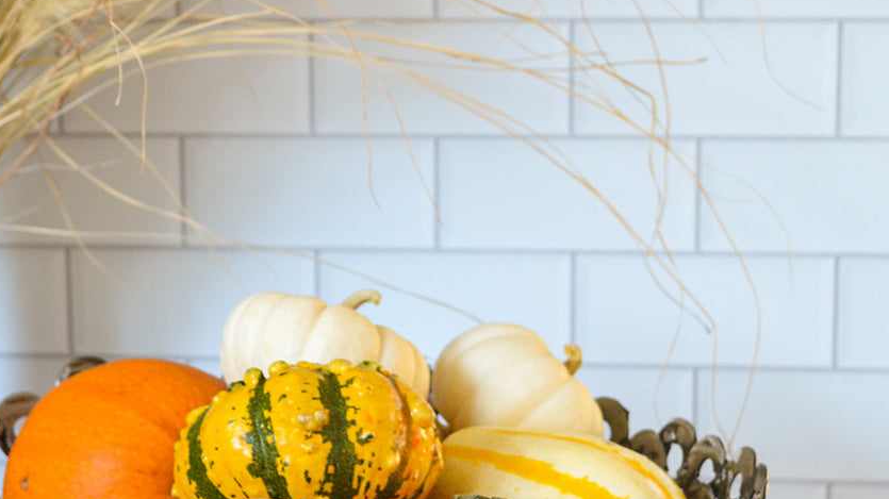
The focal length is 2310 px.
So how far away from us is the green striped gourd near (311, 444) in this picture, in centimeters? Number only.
82.4
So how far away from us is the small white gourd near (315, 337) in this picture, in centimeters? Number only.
92.1
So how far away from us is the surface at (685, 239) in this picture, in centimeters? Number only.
123.5
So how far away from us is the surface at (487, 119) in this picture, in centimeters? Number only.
120.0
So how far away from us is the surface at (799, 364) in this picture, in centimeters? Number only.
124.0
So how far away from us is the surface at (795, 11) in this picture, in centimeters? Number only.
119.8
